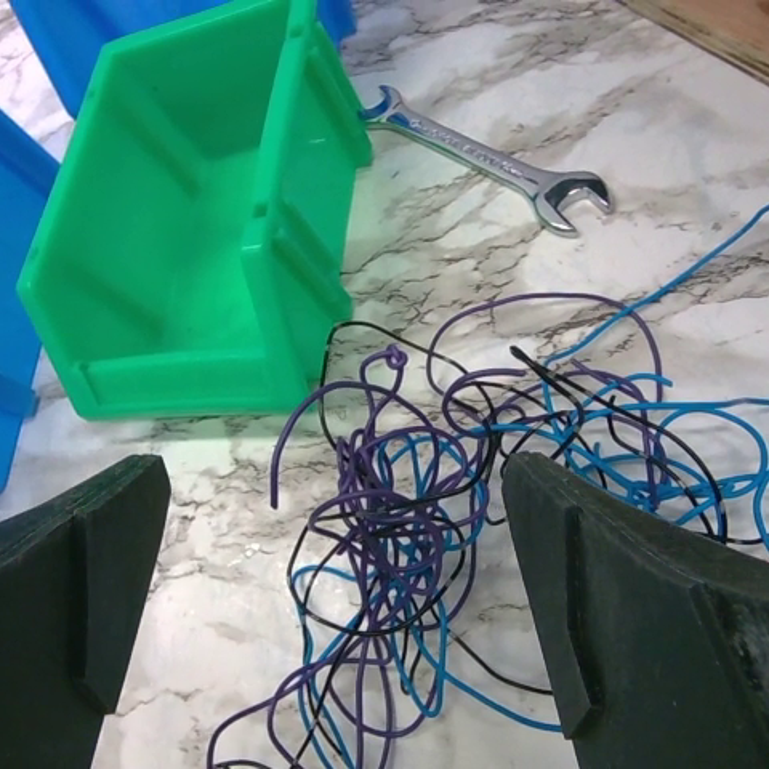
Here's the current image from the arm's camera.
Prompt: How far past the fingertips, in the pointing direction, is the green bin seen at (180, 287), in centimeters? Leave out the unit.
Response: 17.6

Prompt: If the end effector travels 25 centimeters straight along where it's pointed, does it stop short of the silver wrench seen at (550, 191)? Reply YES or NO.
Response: NO

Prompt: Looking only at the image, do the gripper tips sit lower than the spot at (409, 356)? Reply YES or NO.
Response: YES

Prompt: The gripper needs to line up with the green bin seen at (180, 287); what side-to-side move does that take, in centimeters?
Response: left 8.8

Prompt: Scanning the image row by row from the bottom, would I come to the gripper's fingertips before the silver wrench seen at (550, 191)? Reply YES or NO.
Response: YES

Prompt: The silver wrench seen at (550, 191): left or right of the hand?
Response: right

